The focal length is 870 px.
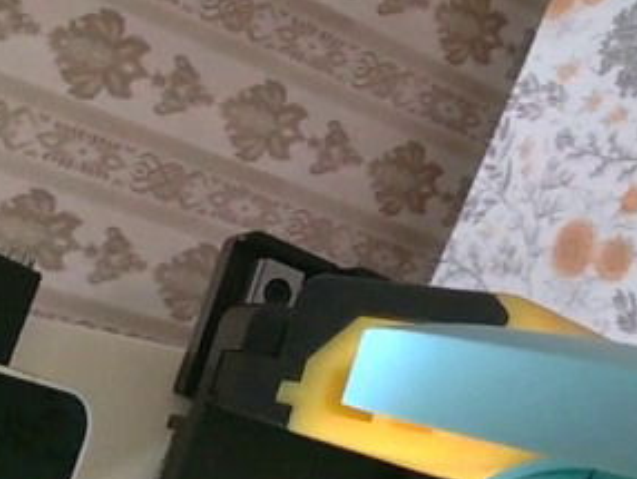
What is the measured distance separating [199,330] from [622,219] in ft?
1.38

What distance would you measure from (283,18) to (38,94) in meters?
0.19

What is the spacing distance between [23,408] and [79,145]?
1.825 feet

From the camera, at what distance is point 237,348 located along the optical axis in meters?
0.15

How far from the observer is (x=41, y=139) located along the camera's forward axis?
650mm

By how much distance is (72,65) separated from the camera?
0.64m

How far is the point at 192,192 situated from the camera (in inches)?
27.44

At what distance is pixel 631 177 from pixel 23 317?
466 mm

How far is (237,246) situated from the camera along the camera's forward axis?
0.17 meters

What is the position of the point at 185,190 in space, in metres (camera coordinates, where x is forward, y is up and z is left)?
(0.696, 0.039, 0.103)

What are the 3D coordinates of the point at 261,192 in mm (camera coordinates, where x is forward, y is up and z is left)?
(717, 38, 45)

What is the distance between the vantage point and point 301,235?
0.74 metres

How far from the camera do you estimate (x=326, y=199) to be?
2.416ft

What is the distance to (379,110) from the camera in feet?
2.40

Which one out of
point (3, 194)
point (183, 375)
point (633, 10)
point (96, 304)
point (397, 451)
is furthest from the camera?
point (96, 304)

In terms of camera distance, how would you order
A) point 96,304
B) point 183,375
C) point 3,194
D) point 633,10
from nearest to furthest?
point 183,375 → point 633,10 → point 3,194 → point 96,304

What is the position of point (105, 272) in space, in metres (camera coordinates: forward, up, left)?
(0.692, -0.026, 0.164)

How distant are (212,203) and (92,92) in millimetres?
126

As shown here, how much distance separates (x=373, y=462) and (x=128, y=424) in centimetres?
4.6

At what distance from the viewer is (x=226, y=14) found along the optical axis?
2.192 feet

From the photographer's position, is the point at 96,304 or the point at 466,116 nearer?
the point at 96,304

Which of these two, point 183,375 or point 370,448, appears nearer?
point 370,448

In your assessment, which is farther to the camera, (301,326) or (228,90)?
(228,90)
